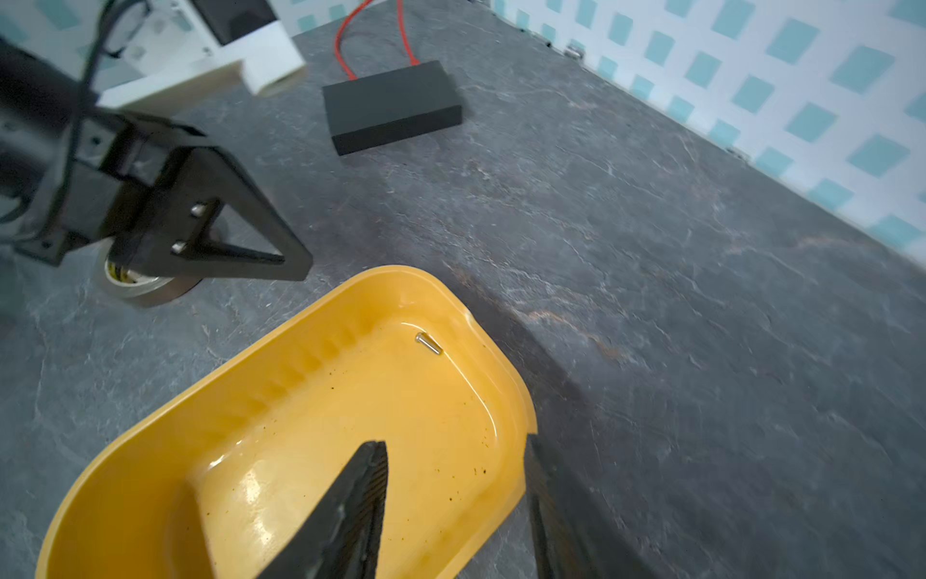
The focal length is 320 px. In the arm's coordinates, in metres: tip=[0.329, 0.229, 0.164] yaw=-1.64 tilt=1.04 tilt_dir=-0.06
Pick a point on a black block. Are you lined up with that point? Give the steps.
Black block: at (387, 107)
Where the gripper would land if lowered vertically: (460, 487)
Gap right in the image ≈ -0.089 m
Gap up in the image ≈ 0.370 m
Image right, in the arm's axes = (cos(yaw), sin(yaw)) = (cos(-1.64), sin(-1.64)) = (-0.069, -0.998)
Image up, in the arm's axes = (-sin(yaw), cos(yaw)) = (0.998, -0.069)
Move = gap right × image right + gap up × image up = -0.089 × (-0.069, -0.998) + 0.370 × (0.998, -0.069) = (0.375, 0.063) m
Goal = tip + move = (0.329, 0.229) + (0.375, 0.063) = (0.704, 0.292) m
Length of the move = √(0.375² + 0.063²) = 0.380 m
Lined up (within 0.02 m)? 0.380 ≥ 0.02, so no
